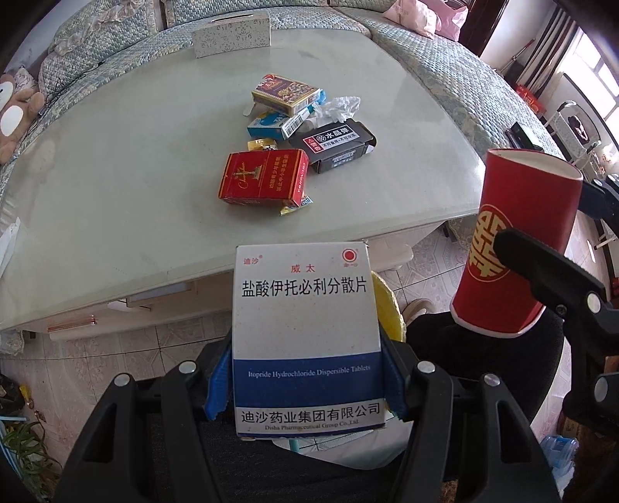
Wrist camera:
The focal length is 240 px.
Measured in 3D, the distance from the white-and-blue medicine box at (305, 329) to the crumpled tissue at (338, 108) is 259mm.
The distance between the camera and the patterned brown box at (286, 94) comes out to 241mm.
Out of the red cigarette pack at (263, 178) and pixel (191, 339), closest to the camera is the red cigarette pack at (263, 178).
